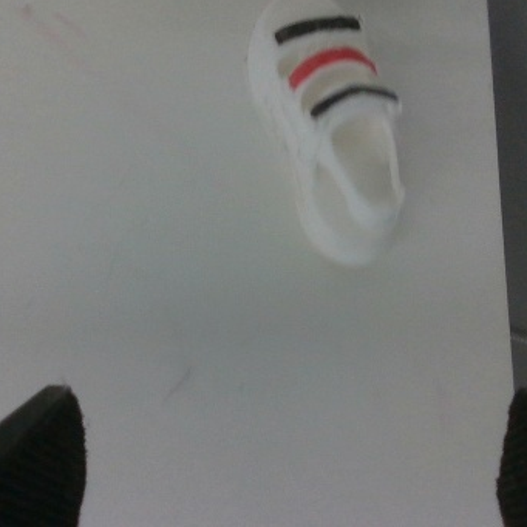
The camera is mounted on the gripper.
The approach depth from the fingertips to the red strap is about 0.208 m.
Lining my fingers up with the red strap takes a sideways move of 0.027 m to the right.
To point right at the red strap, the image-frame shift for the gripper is up.
